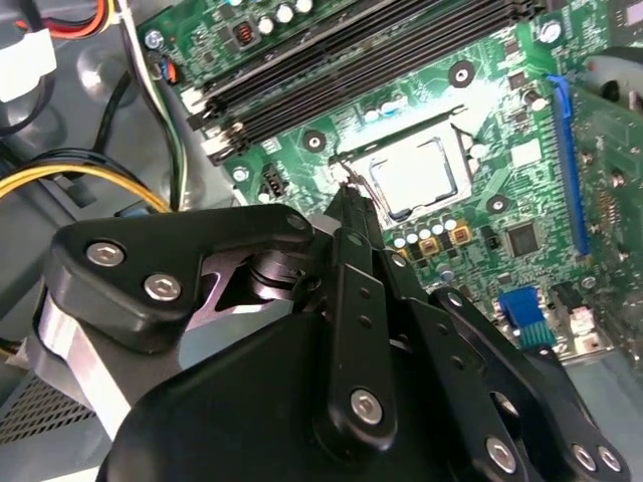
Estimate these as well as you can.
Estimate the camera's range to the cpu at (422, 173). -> 20.5 cm
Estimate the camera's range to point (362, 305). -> 8.9 cm
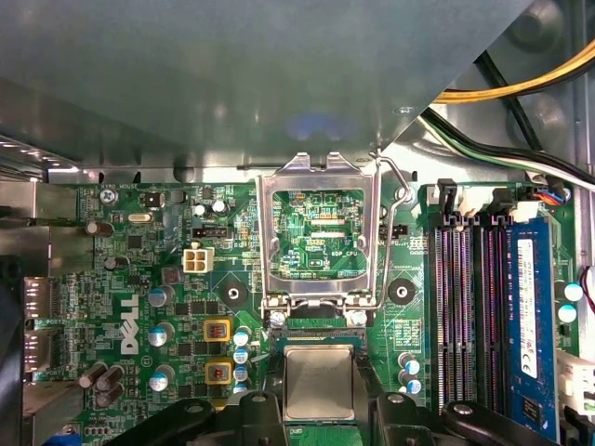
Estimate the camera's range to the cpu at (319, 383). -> 15.6 cm
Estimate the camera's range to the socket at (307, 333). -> 16.1 cm
